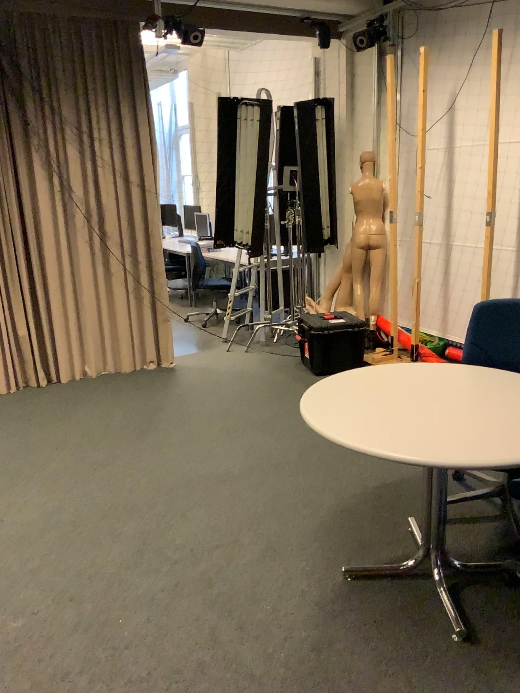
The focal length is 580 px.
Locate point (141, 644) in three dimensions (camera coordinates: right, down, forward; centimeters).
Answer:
(-40, 105, 197)

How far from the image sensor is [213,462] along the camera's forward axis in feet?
10.7

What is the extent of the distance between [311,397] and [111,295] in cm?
303

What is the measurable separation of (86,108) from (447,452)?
390cm

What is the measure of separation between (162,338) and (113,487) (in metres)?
2.09

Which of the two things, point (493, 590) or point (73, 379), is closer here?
point (493, 590)

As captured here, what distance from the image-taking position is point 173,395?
4320 mm

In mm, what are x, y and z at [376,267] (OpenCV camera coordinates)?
(1001, -603, 4895)

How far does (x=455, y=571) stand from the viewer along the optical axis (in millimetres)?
2215

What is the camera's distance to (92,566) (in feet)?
7.84

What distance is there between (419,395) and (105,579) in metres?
1.44

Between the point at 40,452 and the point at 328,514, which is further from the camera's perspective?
the point at 40,452

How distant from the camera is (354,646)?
1923 millimetres

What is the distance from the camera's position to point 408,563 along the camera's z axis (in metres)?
2.28

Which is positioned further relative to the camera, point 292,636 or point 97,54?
point 97,54

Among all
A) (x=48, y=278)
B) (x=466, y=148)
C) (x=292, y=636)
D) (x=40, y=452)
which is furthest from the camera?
(x=48, y=278)

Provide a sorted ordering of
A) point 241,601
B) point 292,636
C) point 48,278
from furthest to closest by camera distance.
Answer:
1. point 48,278
2. point 241,601
3. point 292,636

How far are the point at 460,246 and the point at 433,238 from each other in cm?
36

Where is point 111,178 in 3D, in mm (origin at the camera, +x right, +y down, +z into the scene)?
(-1176, -1275, 4578)

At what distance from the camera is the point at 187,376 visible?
4746 mm

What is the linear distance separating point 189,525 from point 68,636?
752 mm

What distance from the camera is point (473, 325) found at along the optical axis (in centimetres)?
269

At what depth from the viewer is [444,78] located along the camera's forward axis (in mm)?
4453
